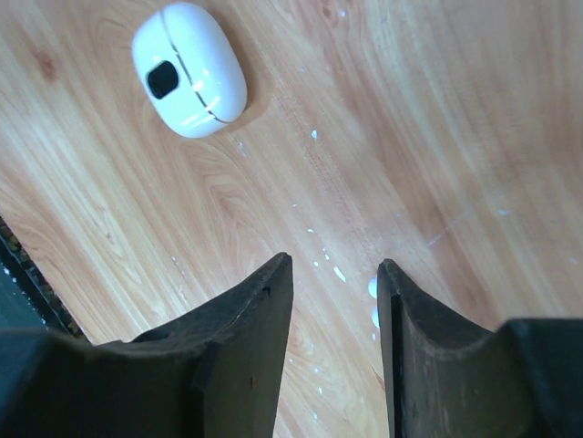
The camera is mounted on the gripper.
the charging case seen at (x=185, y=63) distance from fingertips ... 0.103 metres
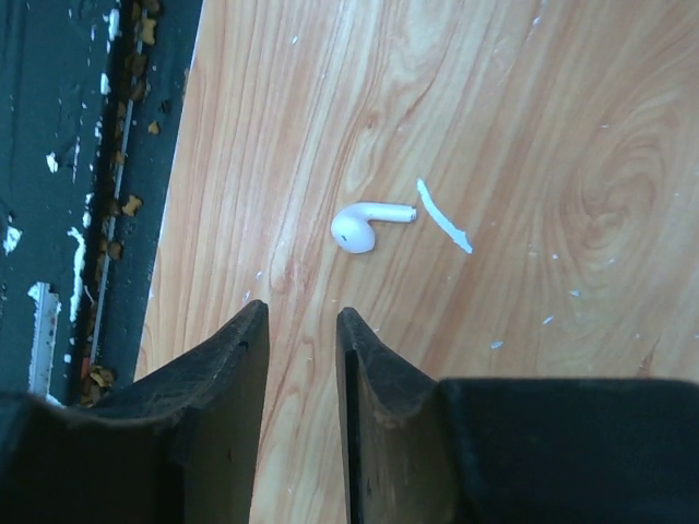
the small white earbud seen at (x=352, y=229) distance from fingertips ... 0.048 metres
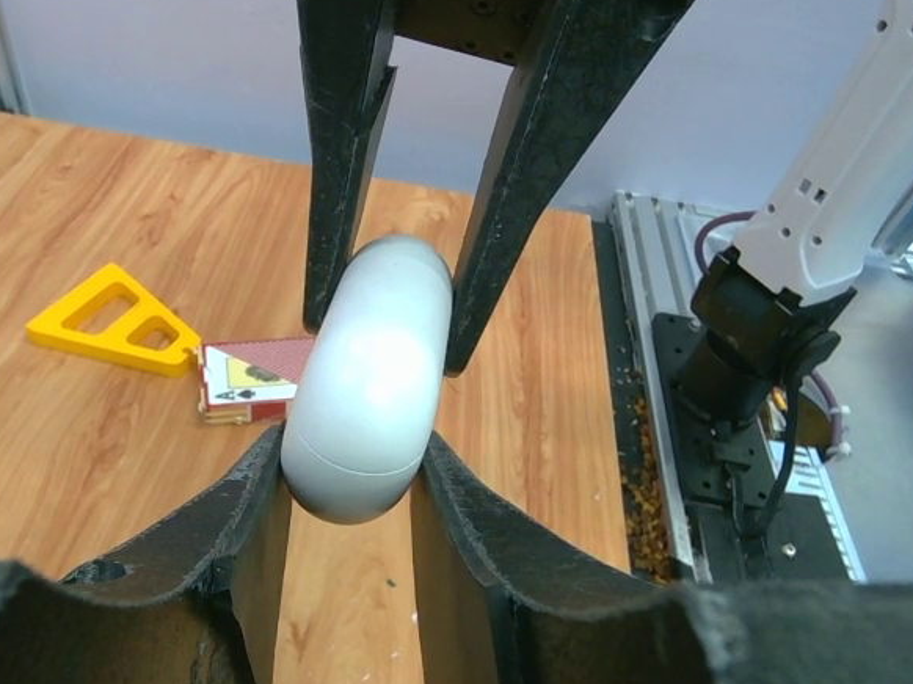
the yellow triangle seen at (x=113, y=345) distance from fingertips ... 0.416 metres
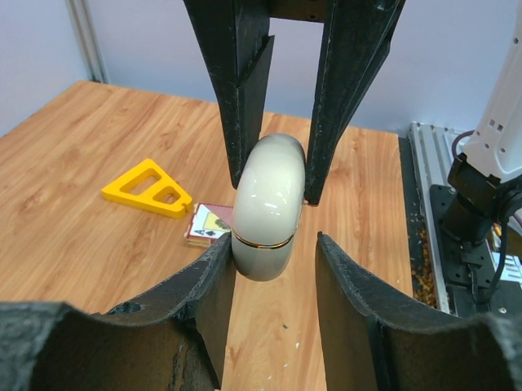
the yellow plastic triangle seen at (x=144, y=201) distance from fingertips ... 0.413 metres
